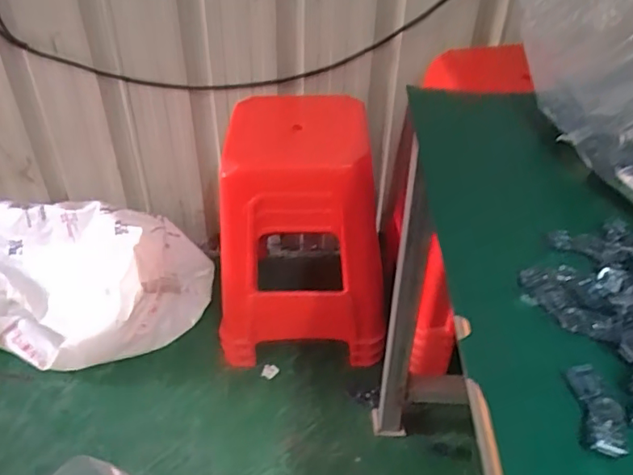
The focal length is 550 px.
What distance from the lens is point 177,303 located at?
1355 millimetres

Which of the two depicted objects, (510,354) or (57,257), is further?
(57,257)

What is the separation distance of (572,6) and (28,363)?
1.332 m

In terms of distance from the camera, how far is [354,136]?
0.993 metres

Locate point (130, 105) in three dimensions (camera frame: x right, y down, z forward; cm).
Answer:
(-54.0, -38.2, 157.5)

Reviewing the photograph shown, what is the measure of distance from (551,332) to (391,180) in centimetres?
103.6

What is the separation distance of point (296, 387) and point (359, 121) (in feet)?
2.040

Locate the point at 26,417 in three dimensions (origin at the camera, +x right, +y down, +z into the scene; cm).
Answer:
(-65.2, 40.4, 121.5)

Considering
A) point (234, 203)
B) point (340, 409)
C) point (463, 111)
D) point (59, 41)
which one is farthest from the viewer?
point (59, 41)

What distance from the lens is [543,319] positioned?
0.402m

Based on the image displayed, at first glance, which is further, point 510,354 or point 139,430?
point 139,430

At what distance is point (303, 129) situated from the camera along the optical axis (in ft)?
3.571

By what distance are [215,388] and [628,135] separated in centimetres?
101.0

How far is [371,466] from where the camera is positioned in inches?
43.72

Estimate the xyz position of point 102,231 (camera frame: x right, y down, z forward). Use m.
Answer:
(-0.530, -0.015, 1.341)

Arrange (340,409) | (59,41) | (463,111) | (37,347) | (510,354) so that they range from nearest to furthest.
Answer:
(510,354) < (463,111) < (340,409) < (37,347) < (59,41)

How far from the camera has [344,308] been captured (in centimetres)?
117.6

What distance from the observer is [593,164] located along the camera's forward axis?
522 mm

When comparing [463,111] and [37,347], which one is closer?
[463,111]

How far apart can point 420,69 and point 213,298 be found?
76.4 centimetres

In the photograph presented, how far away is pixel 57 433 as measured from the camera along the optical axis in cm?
119.0

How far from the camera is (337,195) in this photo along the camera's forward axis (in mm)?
1004

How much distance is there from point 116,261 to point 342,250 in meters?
0.546
